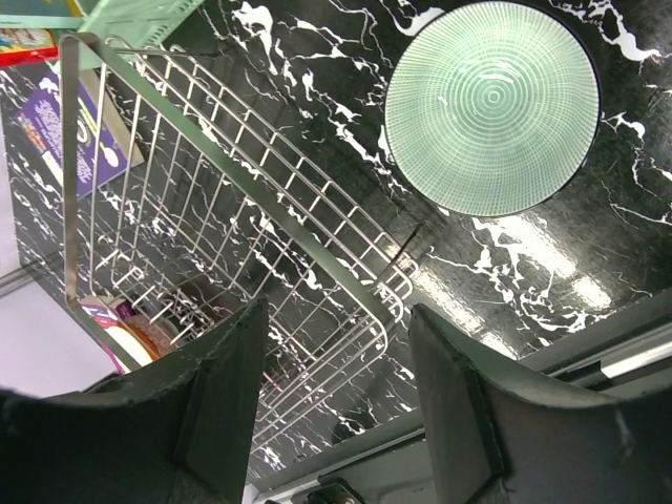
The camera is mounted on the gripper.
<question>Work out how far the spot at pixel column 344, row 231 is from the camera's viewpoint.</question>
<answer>About 0.382 m.</answer>
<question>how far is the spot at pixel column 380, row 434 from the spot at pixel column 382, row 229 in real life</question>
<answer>Looks like 0.295 m.</answer>
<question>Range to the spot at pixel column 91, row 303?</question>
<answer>Depth: 0.734 m.</answer>
